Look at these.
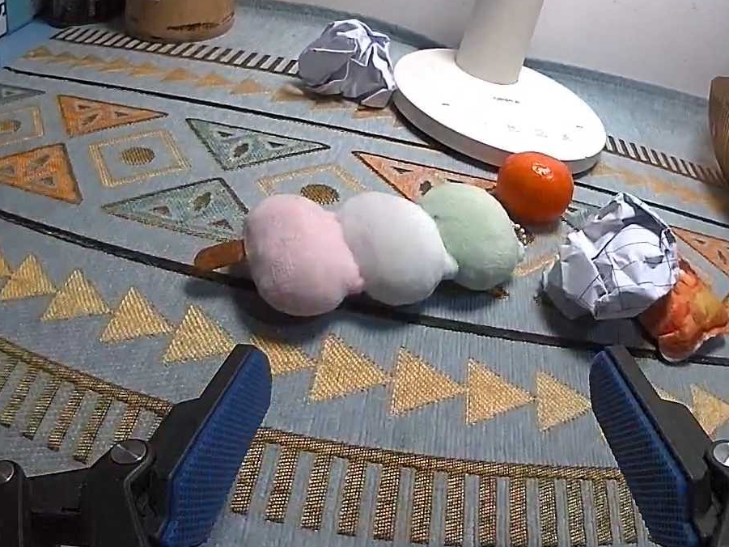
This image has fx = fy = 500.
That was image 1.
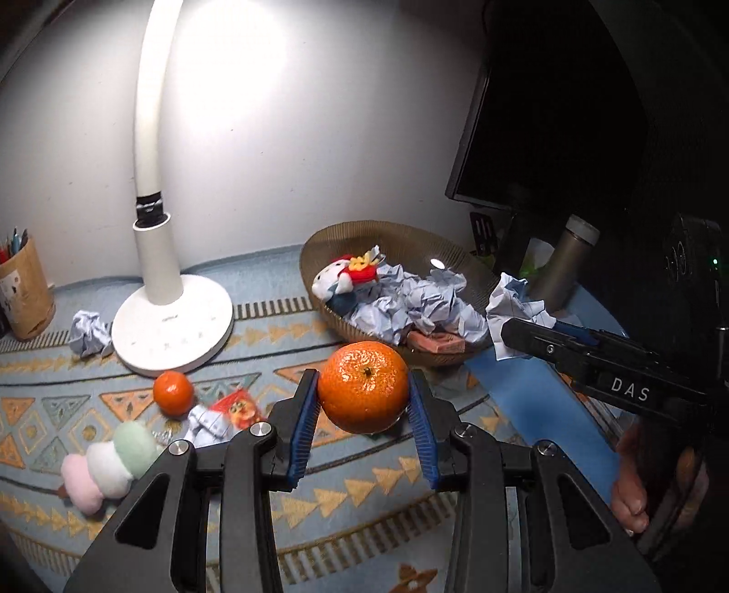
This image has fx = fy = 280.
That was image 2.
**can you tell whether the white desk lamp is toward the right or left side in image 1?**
right

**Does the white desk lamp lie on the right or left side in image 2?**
left

